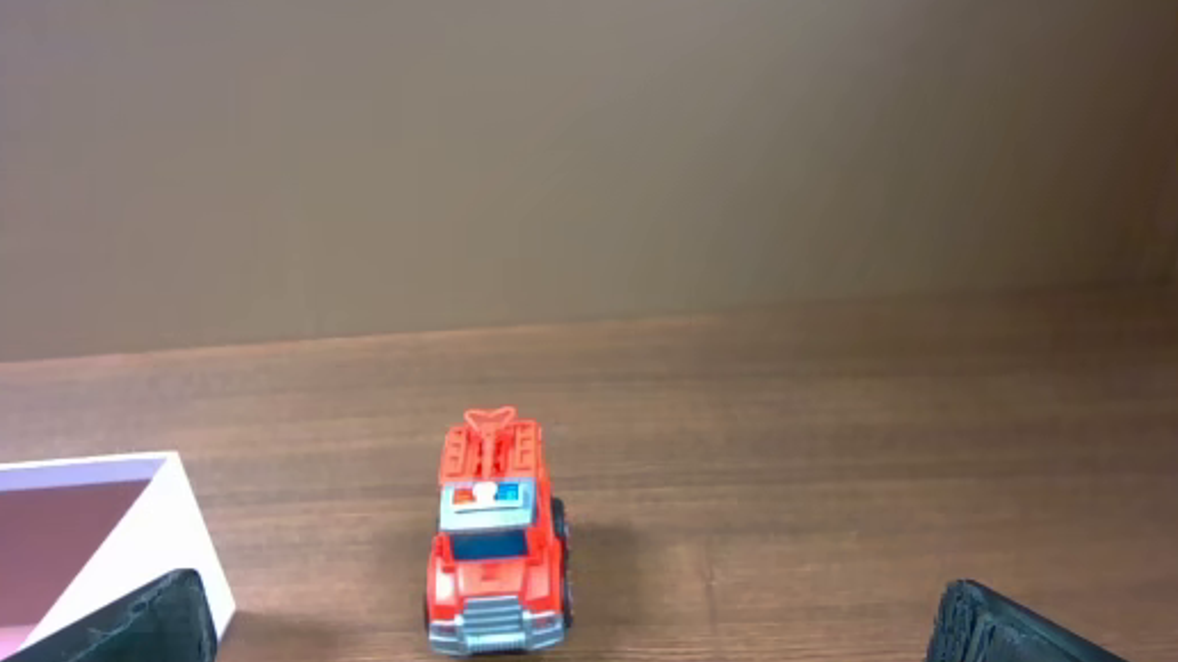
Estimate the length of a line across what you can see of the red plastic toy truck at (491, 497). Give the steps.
Real span ≈ 11.0 cm
Opposite edges: (486, 413), (501, 652)
Span in the image = √((501 − 486)² + (652 − 413)²) = 239 px
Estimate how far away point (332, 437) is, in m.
0.491
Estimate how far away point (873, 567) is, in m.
0.352
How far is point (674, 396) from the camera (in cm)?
50.9
